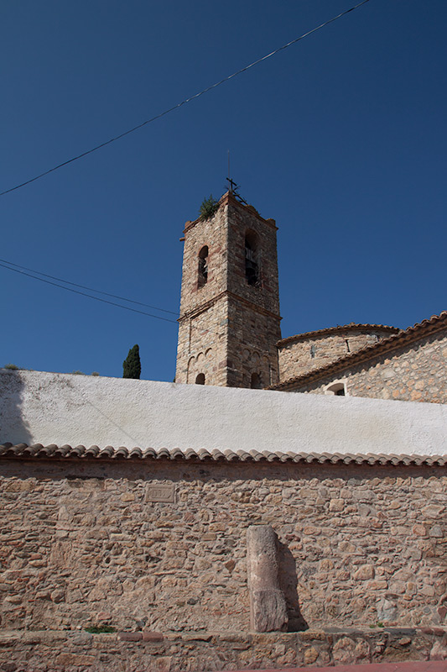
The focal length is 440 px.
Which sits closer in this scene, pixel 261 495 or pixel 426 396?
pixel 261 495

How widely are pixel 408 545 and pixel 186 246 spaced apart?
636 inches

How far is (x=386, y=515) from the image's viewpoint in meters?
7.02

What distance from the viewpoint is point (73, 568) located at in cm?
604

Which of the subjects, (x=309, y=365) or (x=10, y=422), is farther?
(x=309, y=365)

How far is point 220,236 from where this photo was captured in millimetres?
18484

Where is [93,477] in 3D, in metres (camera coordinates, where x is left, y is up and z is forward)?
(1.92, -2.09, 6.55)

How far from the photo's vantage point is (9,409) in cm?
701

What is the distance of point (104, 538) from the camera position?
625cm

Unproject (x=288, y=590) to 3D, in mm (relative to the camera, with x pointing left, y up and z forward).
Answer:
(-942, -3666, 6387)

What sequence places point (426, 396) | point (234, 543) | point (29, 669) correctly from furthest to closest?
point (426, 396) > point (234, 543) > point (29, 669)

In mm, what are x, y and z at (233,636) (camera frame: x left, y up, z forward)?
(-131, -3904, 5773)

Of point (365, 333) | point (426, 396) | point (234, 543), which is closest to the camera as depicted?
point (234, 543)

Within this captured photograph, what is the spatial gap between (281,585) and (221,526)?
1176mm

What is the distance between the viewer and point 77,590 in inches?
233

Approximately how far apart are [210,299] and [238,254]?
7.86 feet

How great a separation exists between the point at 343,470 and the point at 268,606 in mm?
2350

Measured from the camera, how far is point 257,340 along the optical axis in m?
16.9

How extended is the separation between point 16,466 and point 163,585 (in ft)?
8.76

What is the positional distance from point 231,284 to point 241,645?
12791mm

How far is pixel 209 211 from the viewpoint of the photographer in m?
19.8

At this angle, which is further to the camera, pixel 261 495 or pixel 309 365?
pixel 309 365

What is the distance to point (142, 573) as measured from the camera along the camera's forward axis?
6145mm
